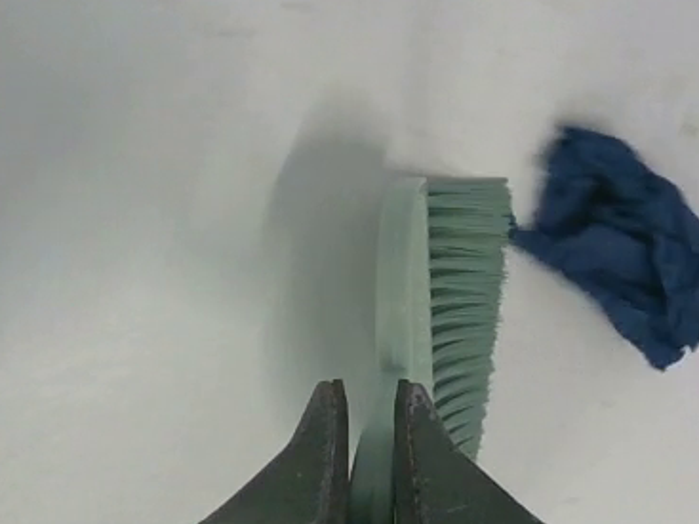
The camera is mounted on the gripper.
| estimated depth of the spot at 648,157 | 12 inches |
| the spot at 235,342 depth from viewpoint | 10 inches |
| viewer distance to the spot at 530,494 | 13 inches |
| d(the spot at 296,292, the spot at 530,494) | 6 inches |
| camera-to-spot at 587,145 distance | 11 inches |
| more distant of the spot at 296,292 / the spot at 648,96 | the spot at 648,96 |
